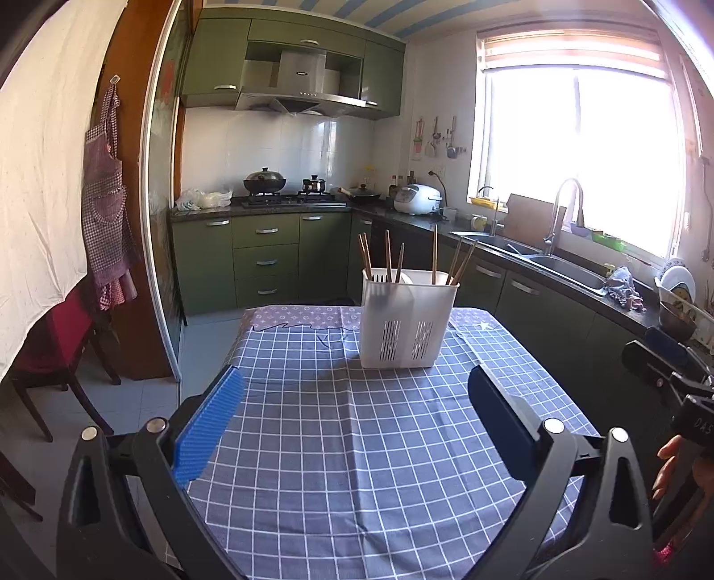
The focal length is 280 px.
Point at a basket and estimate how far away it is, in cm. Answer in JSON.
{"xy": [405, 319], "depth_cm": 41.6}
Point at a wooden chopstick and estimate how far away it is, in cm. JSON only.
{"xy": [457, 279], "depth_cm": 40.8}
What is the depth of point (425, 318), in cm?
41.9
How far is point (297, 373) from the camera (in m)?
0.431
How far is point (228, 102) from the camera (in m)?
1.582
